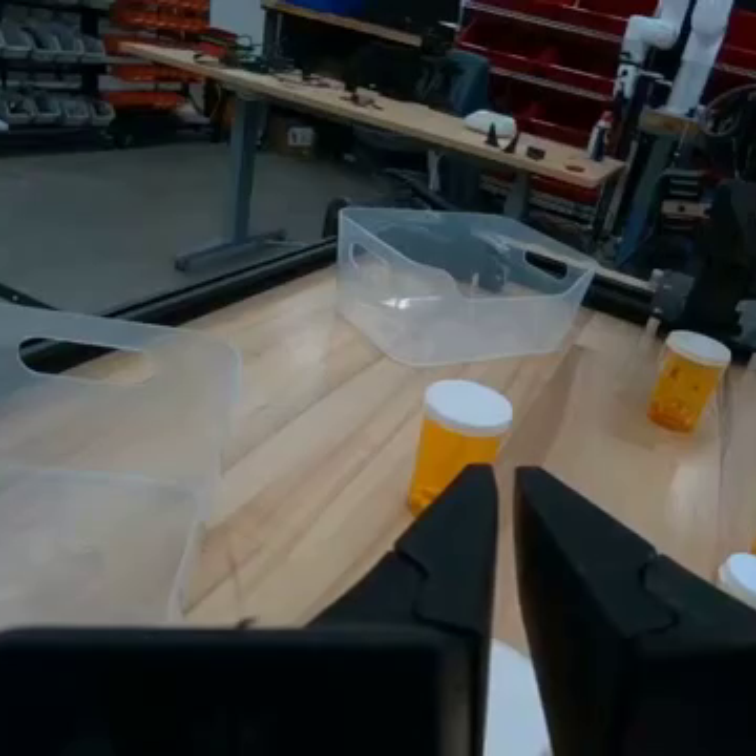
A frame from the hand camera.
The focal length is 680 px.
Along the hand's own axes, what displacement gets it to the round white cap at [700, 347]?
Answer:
right by 17.1 cm, then down by 8.9 cm, then forward by 38.1 cm
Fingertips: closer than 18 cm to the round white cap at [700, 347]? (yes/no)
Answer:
no
